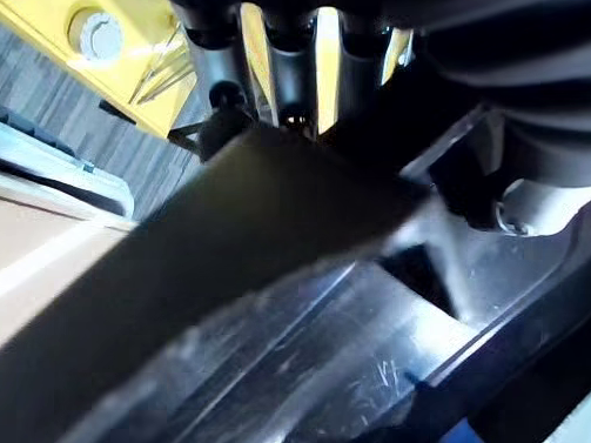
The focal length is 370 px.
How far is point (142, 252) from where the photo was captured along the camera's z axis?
0.078 m

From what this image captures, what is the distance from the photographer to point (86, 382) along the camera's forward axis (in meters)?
0.069

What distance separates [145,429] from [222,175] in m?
0.060

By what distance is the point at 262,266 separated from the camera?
69 millimetres

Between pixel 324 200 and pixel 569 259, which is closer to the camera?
pixel 324 200

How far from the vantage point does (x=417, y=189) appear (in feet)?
0.240

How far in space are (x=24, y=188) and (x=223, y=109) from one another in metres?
0.274

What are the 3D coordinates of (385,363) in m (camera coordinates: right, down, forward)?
(0.047, 0.074, 0.185)

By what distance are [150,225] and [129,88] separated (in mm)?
757

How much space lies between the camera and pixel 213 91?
0.411 ft

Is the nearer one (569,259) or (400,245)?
(400,245)

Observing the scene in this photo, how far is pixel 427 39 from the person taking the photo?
6.1 cm

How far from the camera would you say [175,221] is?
79 mm

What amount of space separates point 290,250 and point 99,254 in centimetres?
42.7

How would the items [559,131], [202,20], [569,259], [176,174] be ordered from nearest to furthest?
[559,131] < [202,20] < [569,259] < [176,174]

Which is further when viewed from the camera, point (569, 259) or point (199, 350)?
point (569, 259)

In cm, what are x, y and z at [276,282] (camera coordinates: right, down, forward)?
(-0.3, 1.1, 6.8)

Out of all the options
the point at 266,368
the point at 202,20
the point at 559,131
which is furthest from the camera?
the point at 266,368

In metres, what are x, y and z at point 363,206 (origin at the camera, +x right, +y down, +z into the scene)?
(0.013, -0.003, 0.070)

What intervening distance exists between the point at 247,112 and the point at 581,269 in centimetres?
22.9

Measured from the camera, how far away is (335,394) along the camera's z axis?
17.5cm

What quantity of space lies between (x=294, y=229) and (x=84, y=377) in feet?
0.155

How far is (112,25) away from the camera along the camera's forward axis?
1.989 feet
